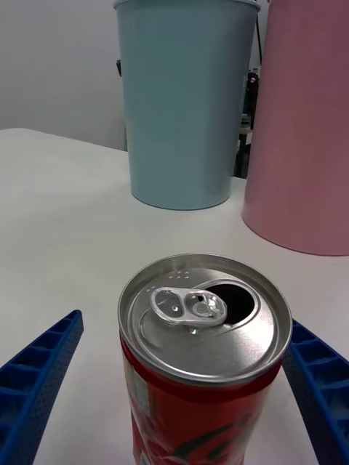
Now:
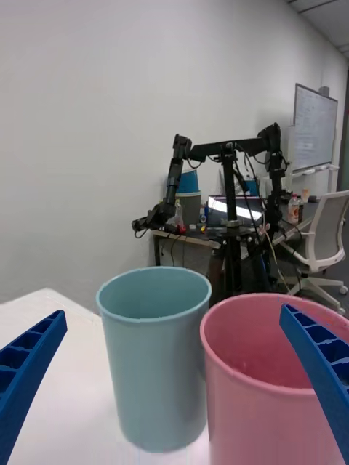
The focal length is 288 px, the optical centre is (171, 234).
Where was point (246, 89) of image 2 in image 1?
out of view
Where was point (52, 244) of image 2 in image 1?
[16, 107]
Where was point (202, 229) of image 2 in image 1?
hidden
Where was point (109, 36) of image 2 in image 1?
out of view
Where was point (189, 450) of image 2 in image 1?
[216, 208]
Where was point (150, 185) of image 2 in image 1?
hidden
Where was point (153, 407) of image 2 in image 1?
[185, 148]
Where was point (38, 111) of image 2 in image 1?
out of view
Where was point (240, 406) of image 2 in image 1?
[337, 36]
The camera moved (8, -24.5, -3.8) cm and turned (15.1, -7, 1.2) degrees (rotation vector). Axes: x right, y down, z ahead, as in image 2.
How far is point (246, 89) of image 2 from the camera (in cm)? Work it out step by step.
Match in image 1: out of view, so can't triangulate
Estimated depth ≈ 266.1 cm
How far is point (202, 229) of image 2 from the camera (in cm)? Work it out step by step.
Match in image 1: hidden, so can't triangulate
Estimated depth ≈ 190.4 cm
